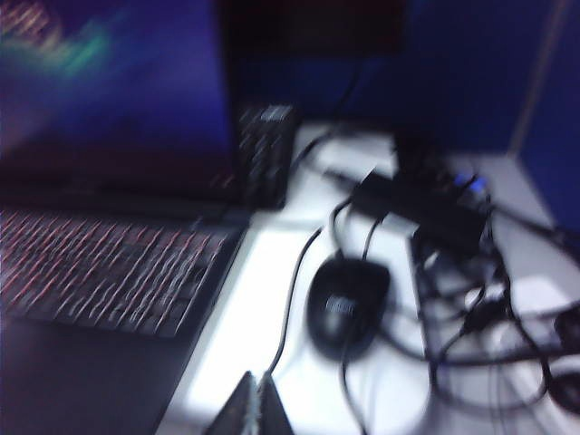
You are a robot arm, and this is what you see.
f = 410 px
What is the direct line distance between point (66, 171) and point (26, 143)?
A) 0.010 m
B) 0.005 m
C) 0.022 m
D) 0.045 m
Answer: D)
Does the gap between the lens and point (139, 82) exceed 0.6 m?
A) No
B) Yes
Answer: A)
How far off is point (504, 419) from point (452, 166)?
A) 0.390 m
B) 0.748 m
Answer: A)
